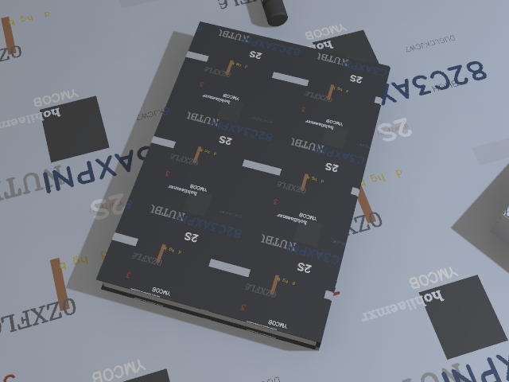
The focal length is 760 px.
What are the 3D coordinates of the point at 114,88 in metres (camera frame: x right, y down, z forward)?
(-0.095, -0.069, 0.517)

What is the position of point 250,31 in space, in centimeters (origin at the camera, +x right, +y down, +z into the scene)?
(-0.3, -11.3, 54.0)

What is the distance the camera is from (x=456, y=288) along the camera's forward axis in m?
0.455

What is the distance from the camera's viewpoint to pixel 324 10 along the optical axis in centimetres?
54.9

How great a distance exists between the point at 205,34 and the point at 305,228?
15.7 centimetres

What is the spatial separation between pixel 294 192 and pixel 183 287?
0.089 m

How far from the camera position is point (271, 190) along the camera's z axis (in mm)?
464

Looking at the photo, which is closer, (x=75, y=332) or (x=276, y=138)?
(x=75, y=332)

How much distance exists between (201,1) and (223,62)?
2.81 inches

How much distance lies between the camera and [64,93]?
0.515m

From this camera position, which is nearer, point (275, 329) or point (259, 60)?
point (275, 329)

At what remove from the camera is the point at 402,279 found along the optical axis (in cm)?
45.8

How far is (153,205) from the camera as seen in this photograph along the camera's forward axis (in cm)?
45.9

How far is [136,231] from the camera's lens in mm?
451

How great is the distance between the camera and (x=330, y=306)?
0.450 metres

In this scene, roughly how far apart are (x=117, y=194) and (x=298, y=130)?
0.399 ft

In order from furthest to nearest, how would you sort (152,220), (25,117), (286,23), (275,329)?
(286,23)
(25,117)
(152,220)
(275,329)

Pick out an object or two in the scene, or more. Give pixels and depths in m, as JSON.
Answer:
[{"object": "book", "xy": [250, 185], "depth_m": 0.466}]
